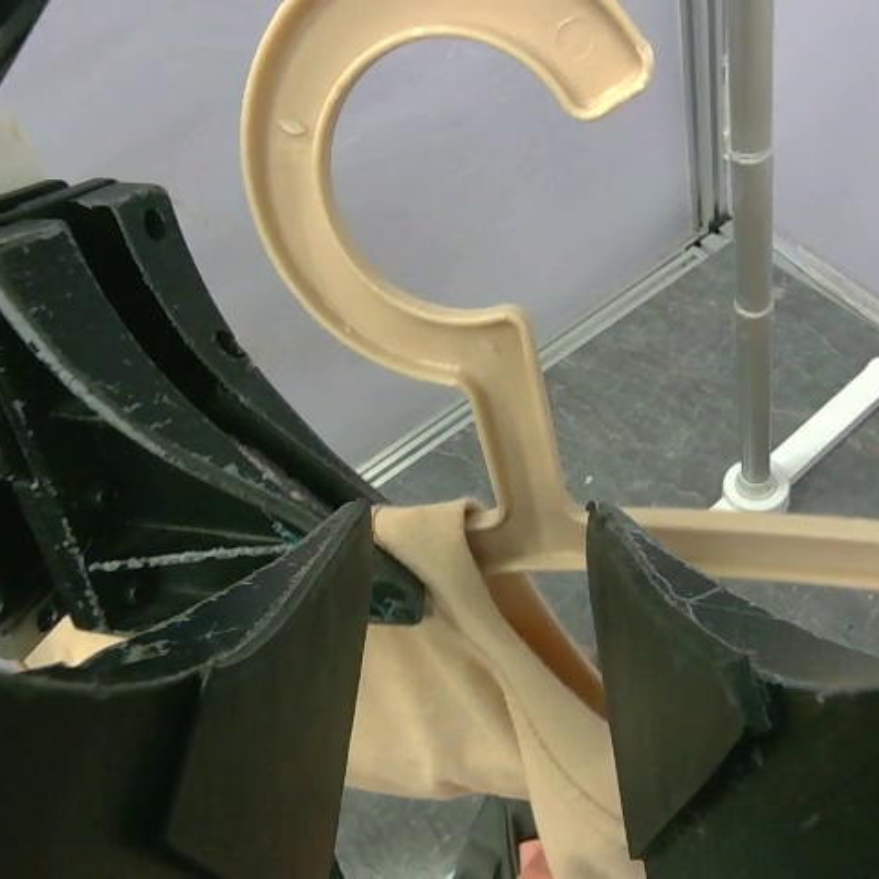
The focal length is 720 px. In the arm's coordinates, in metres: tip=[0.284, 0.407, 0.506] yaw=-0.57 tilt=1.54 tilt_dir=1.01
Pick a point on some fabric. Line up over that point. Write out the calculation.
Fabric: pixel (480, 700)
Where the gripper would land: (515, 591)
Error right in the picture ≈ -0.019 m
Error up in the picture ≈ -0.012 m
Picture right, in the arm's axes = (cos(yaw), sin(yaw)) = (cos(-0.57), sin(-0.57)) = (0.842, -0.540)
Picture up, in the arm's axes = (-sin(yaw), cos(yaw)) = (0.540, 0.842)
Move = error right × picture right + error up × picture up = -0.019 × (0.842, -0.540) + (-0.012) × (0.540, 0.842) = (-0.022, 0.000) m
Target = tip + move = (0.284, 0.407) + (-0.022, 0.000) = (0.262, 0.407) m
Distance to move = √((-0.022)² + 0.000²) = 0.022 m
Lined up to begin with (within 0.02 m)? 0.022 ≥ 0.02, so no
